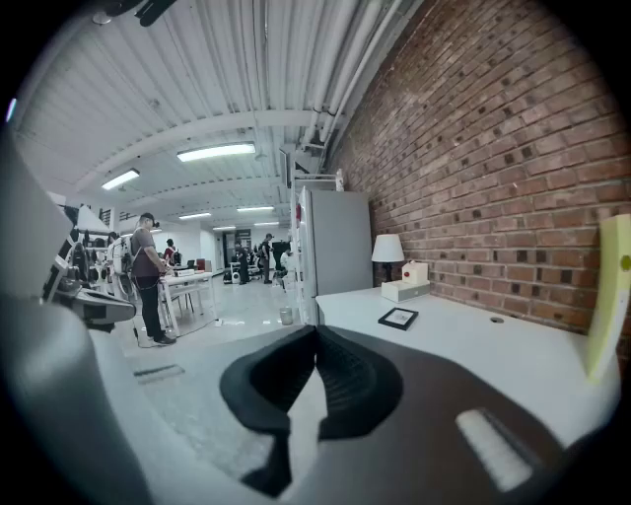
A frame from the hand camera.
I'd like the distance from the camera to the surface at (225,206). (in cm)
382.2 centimetres
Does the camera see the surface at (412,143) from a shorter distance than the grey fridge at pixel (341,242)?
yes
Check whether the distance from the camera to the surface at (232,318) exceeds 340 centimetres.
no
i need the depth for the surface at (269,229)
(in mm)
3976 millimetres
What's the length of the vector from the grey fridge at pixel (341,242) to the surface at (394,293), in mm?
564 millimetres
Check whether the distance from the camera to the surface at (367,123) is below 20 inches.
no
